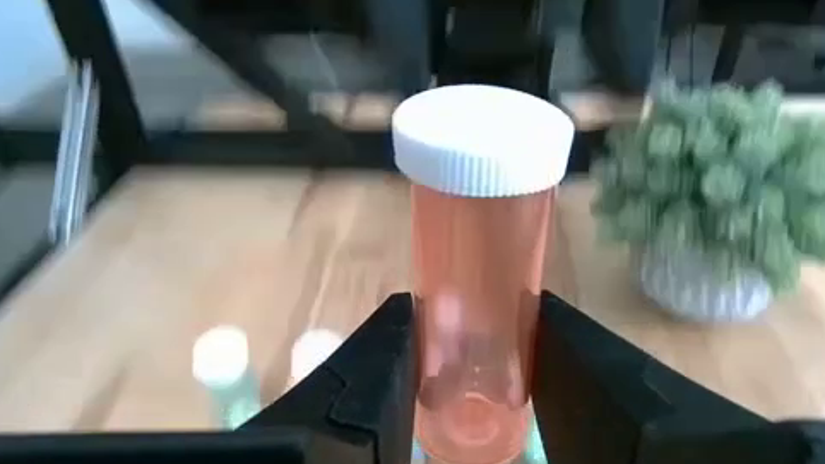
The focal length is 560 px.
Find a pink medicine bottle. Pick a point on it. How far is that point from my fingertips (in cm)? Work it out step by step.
Where the fingertips would meet: at (476, 314), depth: about 10.9 cm
Pink medicine bottle: at (481, 136), depth: about 7.6 cm
Ahead = object depth - fingertip depth = 7.6 - 10.9 = -3.3 cm
Right of the fingertips: about -0.2 cm
Down from the fingertips: about -3.0 cm
Distance = sqrt(ahead^2 + right^2 + down^2) = sqrt((-3.3)^2 + (-0.2)^2 + (-3.0)^2) = 4.5 cm
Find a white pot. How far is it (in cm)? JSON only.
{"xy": [694, 293], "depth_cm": 34.1}
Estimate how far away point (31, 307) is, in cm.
39.4
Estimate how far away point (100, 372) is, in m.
0.346
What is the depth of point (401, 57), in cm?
14.5
